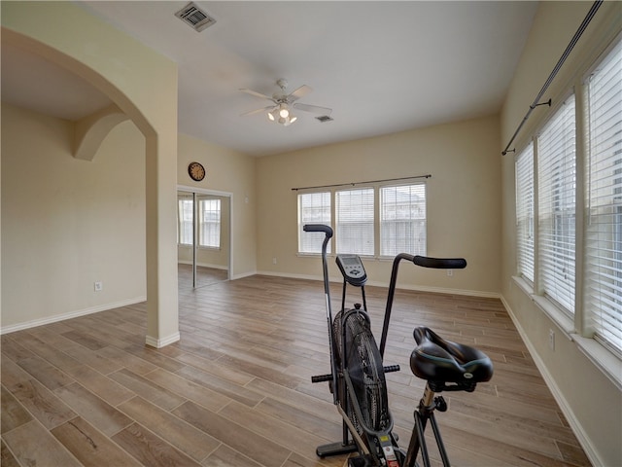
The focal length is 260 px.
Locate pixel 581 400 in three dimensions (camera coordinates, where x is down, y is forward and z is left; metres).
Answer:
(0.92, 1.46, -1.49)

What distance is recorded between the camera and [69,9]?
6.57 feet

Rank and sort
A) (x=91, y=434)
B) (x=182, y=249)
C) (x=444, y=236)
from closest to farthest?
(x=91, y=434) < (x=444, y=236) < (x=182, y=249)

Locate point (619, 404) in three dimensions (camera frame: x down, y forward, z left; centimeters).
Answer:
(72, 111, -130)

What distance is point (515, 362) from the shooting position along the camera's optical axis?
89.8 inches

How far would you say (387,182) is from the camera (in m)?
5.16

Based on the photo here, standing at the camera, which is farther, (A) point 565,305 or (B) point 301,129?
(B) point 301,129

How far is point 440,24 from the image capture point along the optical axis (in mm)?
2309

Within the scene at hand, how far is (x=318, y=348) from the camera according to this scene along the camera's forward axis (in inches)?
101

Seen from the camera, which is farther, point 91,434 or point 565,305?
point 565,305

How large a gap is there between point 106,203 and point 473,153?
19.3ft

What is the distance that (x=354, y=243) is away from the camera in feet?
18.4

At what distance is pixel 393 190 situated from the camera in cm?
516

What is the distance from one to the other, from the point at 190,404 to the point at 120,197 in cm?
360

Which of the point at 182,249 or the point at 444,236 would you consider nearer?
the point at 444,236

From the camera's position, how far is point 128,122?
4.21 meters

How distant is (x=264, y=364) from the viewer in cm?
229

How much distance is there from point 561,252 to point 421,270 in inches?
119

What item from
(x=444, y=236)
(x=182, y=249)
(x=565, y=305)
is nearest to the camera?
(x=565, y=305)

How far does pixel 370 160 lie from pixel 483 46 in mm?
2781

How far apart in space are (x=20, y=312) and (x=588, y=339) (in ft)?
17.6

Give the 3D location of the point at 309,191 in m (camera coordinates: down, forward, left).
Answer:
(-0.97, 6.05, 0.03)

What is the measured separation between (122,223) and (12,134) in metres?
1.55
